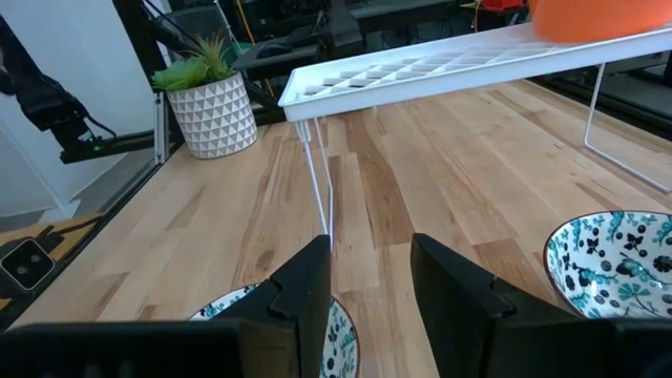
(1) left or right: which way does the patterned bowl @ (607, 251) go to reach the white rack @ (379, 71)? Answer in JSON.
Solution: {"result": "left"}
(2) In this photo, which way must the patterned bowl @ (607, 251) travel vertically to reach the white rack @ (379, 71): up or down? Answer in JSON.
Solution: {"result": "up"}
